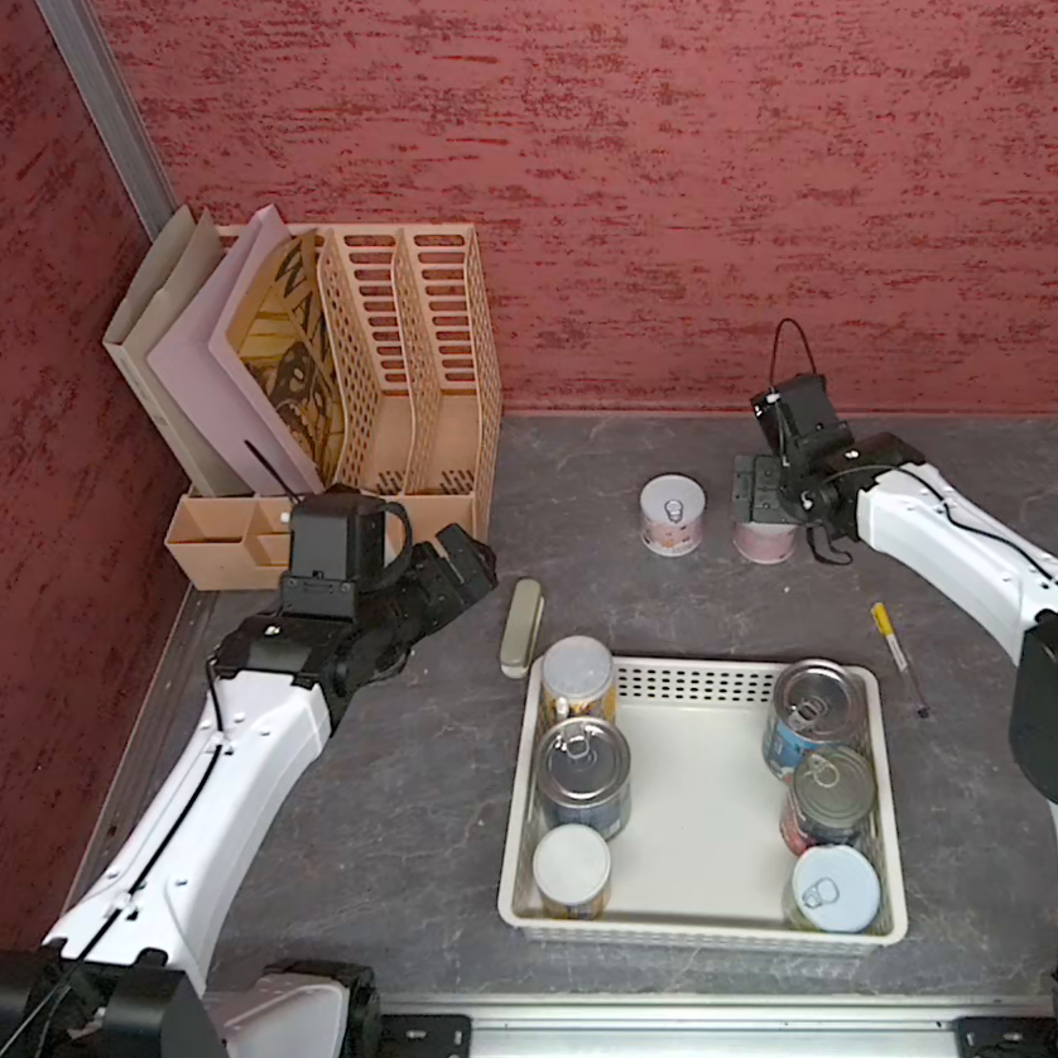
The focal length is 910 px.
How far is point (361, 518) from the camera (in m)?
0.640
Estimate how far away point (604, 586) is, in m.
1.059
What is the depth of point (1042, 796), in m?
0.584
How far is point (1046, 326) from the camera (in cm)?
116.0
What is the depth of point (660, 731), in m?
0.944
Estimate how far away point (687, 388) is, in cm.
124.7
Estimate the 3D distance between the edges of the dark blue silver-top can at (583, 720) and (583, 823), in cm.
8.8
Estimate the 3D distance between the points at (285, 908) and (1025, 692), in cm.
68.0
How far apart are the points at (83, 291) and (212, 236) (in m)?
0.167
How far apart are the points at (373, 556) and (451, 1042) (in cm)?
42.6
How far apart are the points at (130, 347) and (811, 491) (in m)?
0.654
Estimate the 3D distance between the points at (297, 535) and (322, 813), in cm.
39.9
